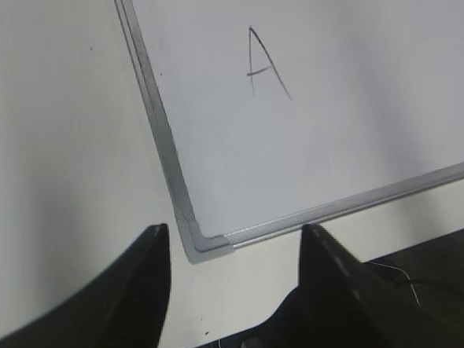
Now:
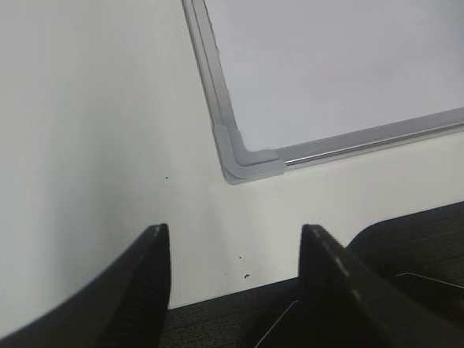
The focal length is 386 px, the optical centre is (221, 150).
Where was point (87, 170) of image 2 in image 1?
[75, 261]
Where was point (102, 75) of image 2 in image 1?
[81, 176]
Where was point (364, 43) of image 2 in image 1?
[294, 140]
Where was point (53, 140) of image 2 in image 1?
[44, 236]
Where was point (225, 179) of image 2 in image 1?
[187, 259]
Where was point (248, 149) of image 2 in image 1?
[204, 236]
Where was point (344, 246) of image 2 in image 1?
[278, 306]
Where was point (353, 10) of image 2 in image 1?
[285, 111]
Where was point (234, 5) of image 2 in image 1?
[189, 109]
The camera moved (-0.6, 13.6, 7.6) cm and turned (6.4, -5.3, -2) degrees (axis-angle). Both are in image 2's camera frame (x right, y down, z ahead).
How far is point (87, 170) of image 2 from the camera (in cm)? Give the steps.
Same point in image 1: (75, 261)
Lens distortion: small
With the camera's turn undone = (75, 261) rotated by (-6.4, 5.3, 2) degrees = (105, 300)
Disparity in y = 300 - 170 = 130 px
Pixels from centre = 300 - 150 = 150 px
Depth = (focal length · move down - pixels from centre · move ahead) / disparity = (386 · 13.6 - 150 · 7.6) / 130 = (5249.6 - 1140) / 130 = 4109.6 / 130 = 31.6 cm
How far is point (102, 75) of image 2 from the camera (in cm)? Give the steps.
Same point in image 1: (81, 176)
Lens distortion: small
With the camera's turn undone = (81, 176) rotated by (-6.4, 5.3, 2) degrees = (117, 214)
Disparity in y = 214 - 75 = 139 px
Pixels from centre = 214 - 150 = 64 px
Depth = (focal length · move down - pixels from centre · move ahead) / disparity = (386 · 13.6 - 64 · 7.6) / 139 = (5249.6 - 486.4) / 139 = 4763.2 / 139 = 34.3 cm
